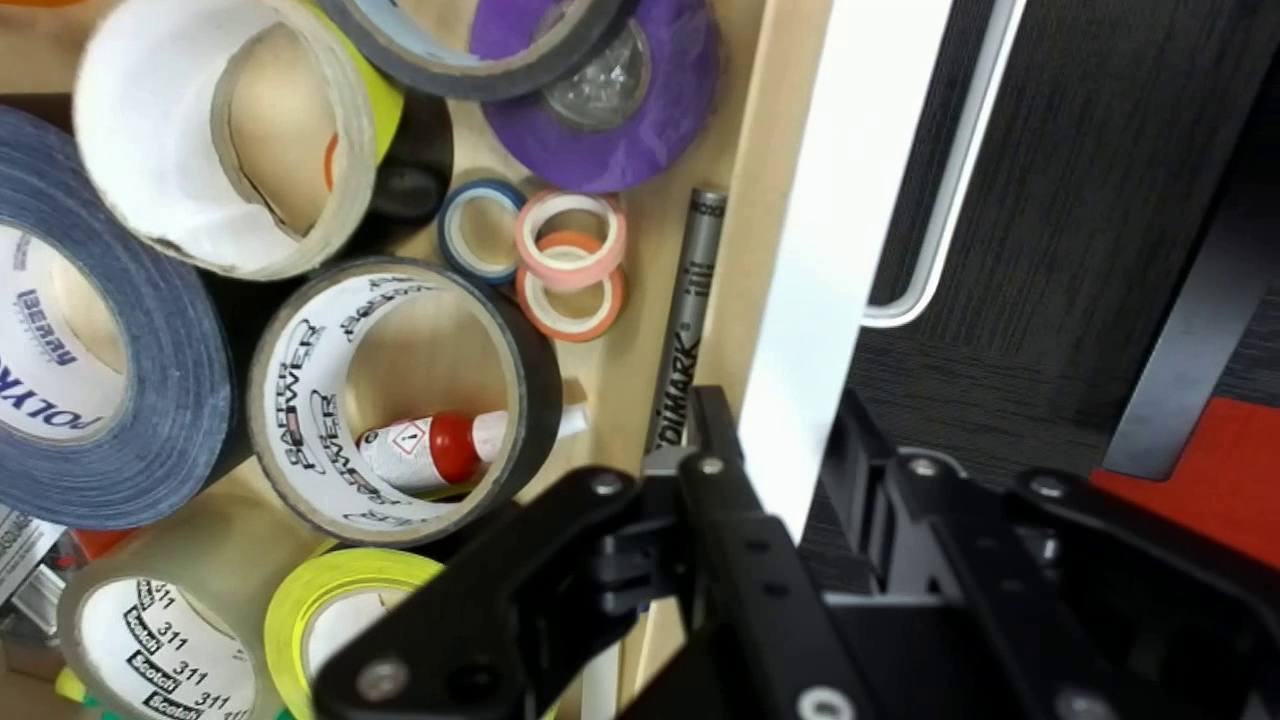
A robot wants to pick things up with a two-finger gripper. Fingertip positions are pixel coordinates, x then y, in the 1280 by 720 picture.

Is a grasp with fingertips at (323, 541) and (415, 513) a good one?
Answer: No

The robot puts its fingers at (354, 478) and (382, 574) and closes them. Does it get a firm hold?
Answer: Yes

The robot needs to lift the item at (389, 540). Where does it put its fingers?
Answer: [[371, 491], [382, 563]]

